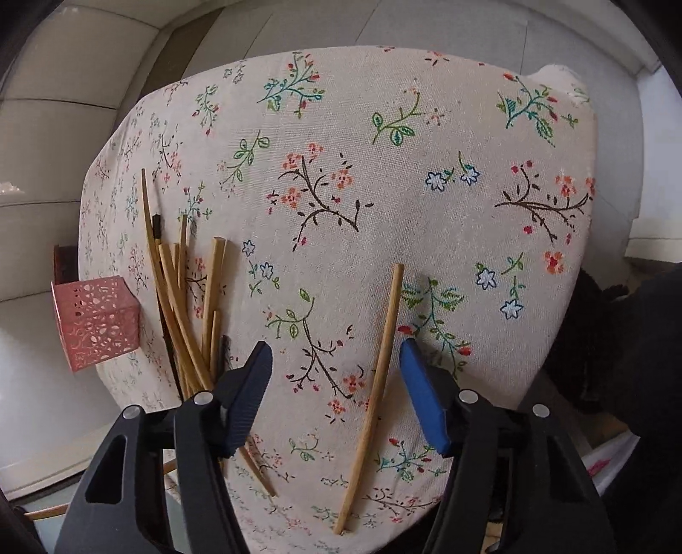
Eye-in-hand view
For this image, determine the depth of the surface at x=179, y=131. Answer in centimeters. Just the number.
16.7
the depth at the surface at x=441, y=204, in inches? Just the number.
4.0
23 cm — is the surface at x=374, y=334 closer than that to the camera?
yes
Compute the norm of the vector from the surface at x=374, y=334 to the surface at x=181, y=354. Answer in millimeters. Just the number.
154
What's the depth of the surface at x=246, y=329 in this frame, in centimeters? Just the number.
15.6
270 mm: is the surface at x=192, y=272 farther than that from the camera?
no
